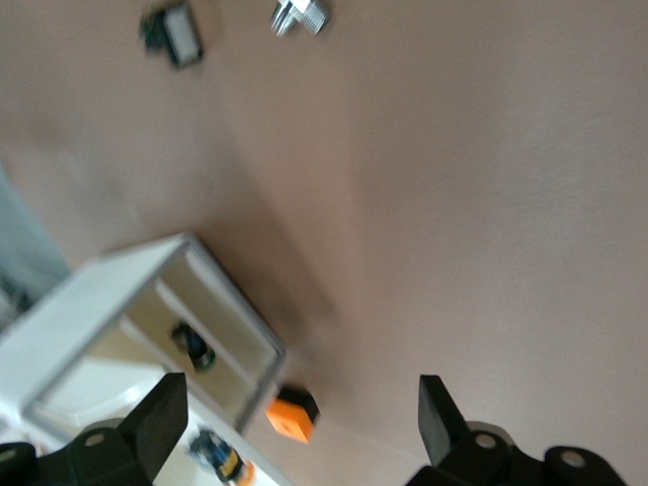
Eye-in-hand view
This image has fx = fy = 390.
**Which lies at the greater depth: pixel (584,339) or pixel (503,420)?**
Pixel (503,420) is more distant.

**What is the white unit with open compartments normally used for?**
Storing small things

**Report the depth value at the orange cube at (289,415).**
Roughly 77.4 cm from the viewpoint.

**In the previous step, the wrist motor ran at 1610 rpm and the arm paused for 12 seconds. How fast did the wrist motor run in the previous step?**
1610 rpm

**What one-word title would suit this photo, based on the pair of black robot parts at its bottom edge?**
Gripper

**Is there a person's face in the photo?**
No, there isn't one.

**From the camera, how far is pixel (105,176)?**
59.0 cm, roughly.

